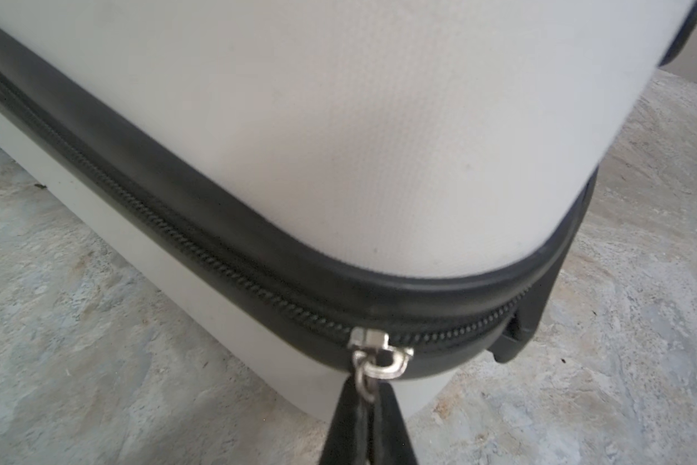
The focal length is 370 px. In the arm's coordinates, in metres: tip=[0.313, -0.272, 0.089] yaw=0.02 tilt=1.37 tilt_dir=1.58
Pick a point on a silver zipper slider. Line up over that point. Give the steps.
Silver zipper slider: pixel (369, 341)
Going straight down, the gripper lands at: (358, 395)
Gap right in the image ~ 0.001 m
Gap up in the image ~ 0.001 m
Image right, in the arm's axes = (cos(yaw), sin(yaw)) = (cos(0.02), sin(0.02)) = (1.000, 0.020)
Image up, in the arm's axes = (-sin(yaw), cos(yaw)) = (-0.020, 1.000)
Move = gap right * image right + gap up * image up = 0.001 * (1.000, 0.020) + 0.001 * (-0.020, 1.000) = (0.001, 0.001) m
Target = tip + move = (0.313, -0.272) + (0.001, 0.001) = (0.314, -0.271) m
Distance to move = sqrt(0.001**2 + 0.001**2) = 0.001 m
Lined up before the move (within 0.02 m)? 0.001 < 0.02, so yes
